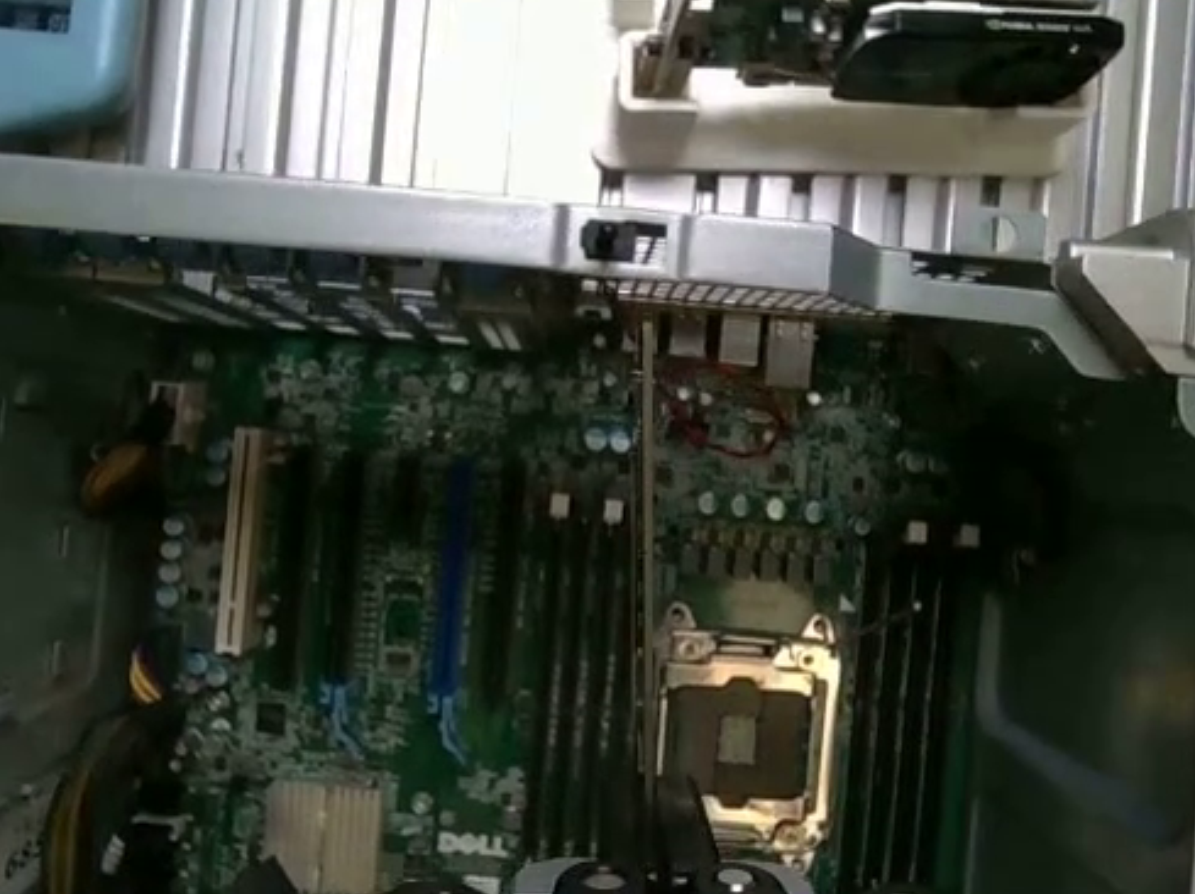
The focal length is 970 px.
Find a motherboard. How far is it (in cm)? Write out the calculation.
Location: (428, 675)
Edge pixels: (151, 638), (944, 596)
Apparent span = √((944 - 151)² + (638 - 596)²) = 794 px
Real span ≈ 30.9 cm
Distance = focal length · real span / apparent span = 970 · 30.9 / 794 = 37.7 cm
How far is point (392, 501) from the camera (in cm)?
37.8
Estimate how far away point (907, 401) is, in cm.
38.2
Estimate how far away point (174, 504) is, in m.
0.375
